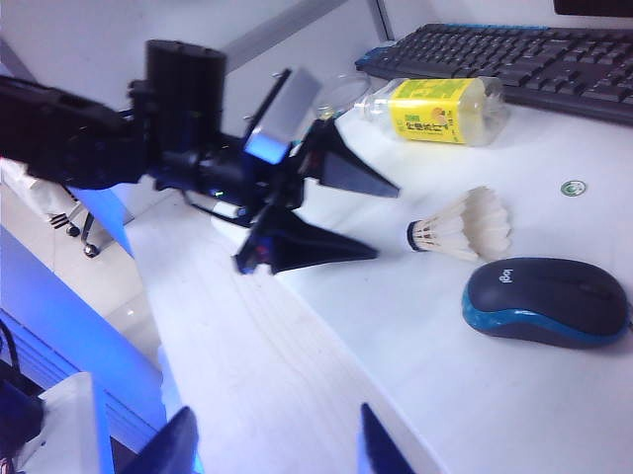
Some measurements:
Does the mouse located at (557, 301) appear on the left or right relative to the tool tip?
Right, judging by the image.

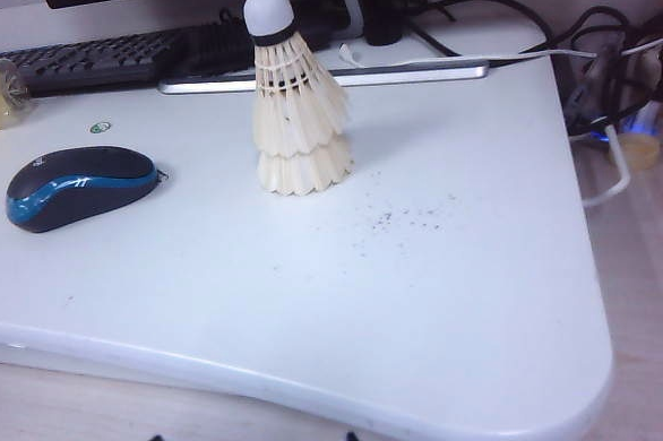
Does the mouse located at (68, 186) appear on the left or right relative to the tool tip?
Left, judging by the image.

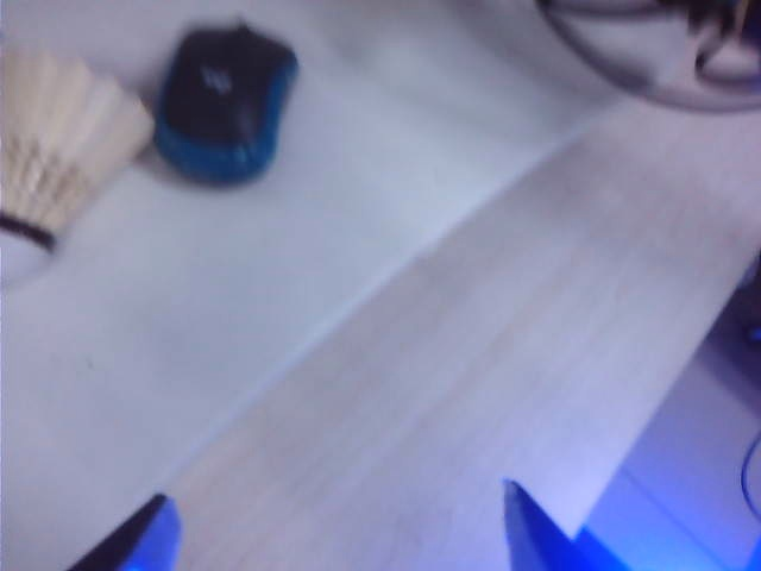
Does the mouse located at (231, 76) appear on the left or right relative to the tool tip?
Left, judging by the image.

